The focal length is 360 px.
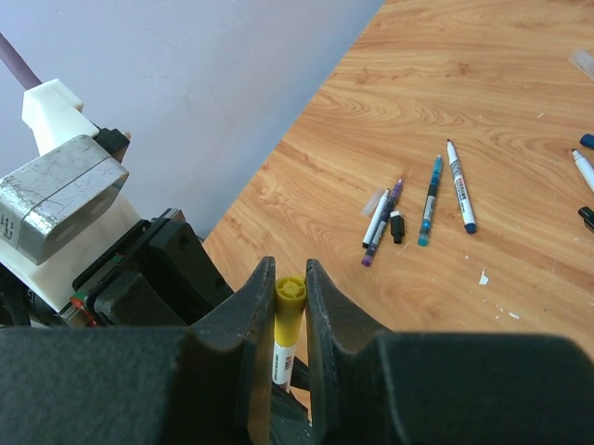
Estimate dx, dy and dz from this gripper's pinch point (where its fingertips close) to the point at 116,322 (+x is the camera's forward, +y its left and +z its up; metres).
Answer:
(0.004, 0.069, -0.024)

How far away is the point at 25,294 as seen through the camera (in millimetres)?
211

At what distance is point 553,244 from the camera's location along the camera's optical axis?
0.314m

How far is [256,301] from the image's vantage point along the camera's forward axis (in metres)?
0.097

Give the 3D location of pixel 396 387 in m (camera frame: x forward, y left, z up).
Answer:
(0.034, -0.010, -0.016)

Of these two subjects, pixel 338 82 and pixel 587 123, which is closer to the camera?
pixel 587 123

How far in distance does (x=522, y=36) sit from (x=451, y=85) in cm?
9.4

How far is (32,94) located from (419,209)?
1.244 ft

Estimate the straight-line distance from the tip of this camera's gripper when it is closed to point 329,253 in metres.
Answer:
0.341

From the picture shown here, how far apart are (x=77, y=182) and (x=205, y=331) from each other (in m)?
0.090

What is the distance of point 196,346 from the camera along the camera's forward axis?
36 millimetres

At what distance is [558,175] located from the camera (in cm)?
33.9

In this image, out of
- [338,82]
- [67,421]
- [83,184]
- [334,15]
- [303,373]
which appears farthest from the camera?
[334,15]

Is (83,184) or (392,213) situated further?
(392,213)

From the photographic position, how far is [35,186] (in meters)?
0.123

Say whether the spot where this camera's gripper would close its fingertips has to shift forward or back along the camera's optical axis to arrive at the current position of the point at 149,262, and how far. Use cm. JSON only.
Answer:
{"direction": "forward", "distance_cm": 3.1}

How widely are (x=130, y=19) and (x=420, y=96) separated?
46.9 cm

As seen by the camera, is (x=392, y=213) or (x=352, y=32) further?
(x=352, y=32)

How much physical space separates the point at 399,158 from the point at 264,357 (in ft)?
1.461

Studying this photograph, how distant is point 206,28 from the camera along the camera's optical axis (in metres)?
0.628

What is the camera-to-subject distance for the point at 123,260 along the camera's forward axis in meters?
0.168

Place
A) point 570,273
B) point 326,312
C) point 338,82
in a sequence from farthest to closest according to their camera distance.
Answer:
1. point 338,82
2. point 570,273
3. point 326,312

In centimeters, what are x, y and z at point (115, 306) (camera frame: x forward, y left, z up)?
(15.2, 7.6, -3.7)

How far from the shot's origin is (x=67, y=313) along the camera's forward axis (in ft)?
0.514

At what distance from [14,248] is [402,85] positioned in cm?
54.1

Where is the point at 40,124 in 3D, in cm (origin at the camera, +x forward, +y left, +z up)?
(14.4, 10.3, 3.9)

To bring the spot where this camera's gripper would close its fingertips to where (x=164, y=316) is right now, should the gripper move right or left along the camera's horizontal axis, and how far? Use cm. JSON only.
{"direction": "left", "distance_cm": 5.5}
